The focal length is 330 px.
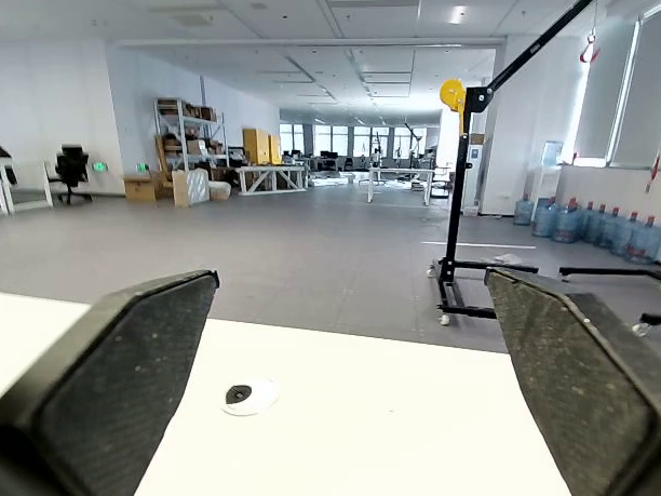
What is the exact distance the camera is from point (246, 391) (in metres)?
0.324

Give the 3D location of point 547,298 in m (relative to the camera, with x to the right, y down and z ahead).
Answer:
(0.048, 0.011, 0.071)

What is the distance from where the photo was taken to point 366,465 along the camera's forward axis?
0.247 metres

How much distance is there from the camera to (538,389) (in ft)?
0.238

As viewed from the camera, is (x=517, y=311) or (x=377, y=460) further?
(x=377, y=460)

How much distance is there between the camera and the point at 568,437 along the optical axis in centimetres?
6.3

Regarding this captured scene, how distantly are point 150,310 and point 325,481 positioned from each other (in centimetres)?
23.1

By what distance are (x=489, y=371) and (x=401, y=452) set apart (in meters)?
0.157

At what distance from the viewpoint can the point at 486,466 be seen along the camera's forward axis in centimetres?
24.4

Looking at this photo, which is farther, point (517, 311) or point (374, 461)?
point (374, 461)

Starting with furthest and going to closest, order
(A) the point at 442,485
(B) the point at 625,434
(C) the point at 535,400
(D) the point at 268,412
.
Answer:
1. (D) the point at 268,412
2. (A) the point at 442,485
3. (C) the point at 535,400
4. (B) the point at 625,434

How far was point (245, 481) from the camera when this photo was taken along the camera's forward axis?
236 mm

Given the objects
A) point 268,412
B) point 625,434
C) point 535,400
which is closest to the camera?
point 625,434

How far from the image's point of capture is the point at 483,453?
256mm

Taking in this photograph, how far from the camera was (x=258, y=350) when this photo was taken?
1.284 ft

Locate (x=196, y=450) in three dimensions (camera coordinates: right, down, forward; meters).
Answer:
(-0.108, 0.162, 0.261)

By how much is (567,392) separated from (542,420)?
0.012 meters

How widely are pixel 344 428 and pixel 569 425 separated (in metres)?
0.253

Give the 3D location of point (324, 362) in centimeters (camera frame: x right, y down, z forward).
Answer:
(-0.7, 13.1, 37.1)

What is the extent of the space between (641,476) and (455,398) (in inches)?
11.88

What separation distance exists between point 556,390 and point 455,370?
1.060 feet

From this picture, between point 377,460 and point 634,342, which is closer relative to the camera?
point 634,342

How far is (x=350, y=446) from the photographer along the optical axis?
0.263 m
